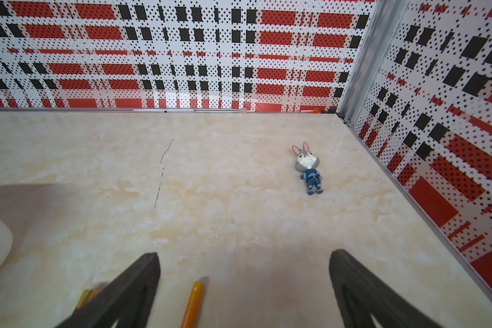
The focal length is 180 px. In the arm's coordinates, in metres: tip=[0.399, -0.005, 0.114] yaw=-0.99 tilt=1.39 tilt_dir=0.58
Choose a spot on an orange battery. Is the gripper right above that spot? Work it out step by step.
Orange battery: at (193, 301)
Where the gripper would land: (241, 327)
Offset right in the picture: about -0.042 m
Offset up in the picture: about 0.013 m
Picture right, in the arm's axes = (cos(yaw), sin(yaw)) = (cos(-0.99), sin(-0.99)) = (0.549, -0.836)
Picture up, in the arm's axes = (-sin(yaw), cos(yaw)) = (0.836, 0.549)
Move = offset right * picture right + offset up * picture up = -0.042 * (0.549, -0.836) + 0.013 * (0.836, 0.549) = (-0.012, 0.042) m
New position = tip + move = (0.399, -0.005) + (-0.012, 0.042) = (0.387, 0.037) m
Length of the move = sqrt((-0.012)^2 + 0.042^2) = 0.044 m
Lined up (within 0.02 m)? 0.044 >= 0.02, so no
